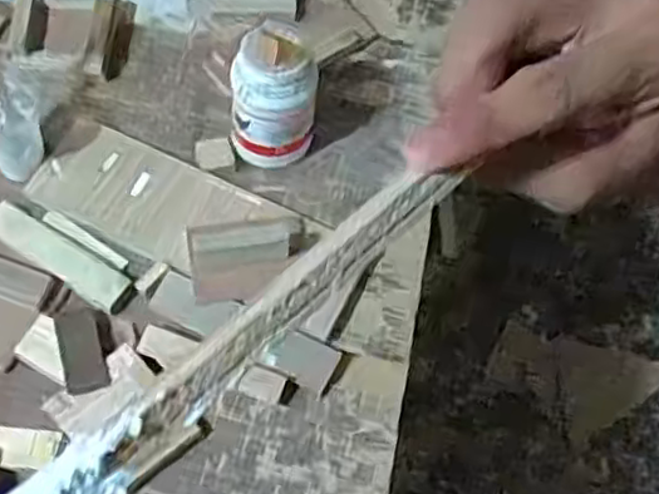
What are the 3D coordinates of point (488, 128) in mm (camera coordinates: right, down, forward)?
(47, -35, 258)

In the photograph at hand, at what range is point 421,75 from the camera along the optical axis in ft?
3.025

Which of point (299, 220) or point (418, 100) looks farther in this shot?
point (418, 100)

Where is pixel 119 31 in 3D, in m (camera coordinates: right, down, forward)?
(-0.230, -0.235, 0.902)

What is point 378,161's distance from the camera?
2.823 feet

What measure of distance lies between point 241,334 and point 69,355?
1.746ft

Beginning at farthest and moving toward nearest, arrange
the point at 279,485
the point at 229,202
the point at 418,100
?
the point at 418,100
the point at 229,202
the point at 279,485

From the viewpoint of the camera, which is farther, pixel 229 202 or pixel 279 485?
pixel 229 202

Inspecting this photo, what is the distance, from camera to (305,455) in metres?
0.703

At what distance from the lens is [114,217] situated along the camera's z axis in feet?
2.565

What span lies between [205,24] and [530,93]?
0.704 m

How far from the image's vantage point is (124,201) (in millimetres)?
789

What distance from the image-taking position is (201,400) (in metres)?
0.211

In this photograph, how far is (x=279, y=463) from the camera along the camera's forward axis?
2.288ft

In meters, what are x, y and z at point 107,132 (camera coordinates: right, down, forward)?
(-0.223, -0.115, 0.823)

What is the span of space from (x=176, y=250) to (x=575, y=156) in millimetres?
527

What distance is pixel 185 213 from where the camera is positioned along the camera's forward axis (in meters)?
0.784

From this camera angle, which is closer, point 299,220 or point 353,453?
point 353,453

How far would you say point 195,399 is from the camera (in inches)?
8.27

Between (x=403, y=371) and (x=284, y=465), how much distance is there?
133mm

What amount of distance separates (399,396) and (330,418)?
0.063 metres

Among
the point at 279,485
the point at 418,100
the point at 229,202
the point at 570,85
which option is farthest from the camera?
the point at 418,100

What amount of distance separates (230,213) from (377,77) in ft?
0.805
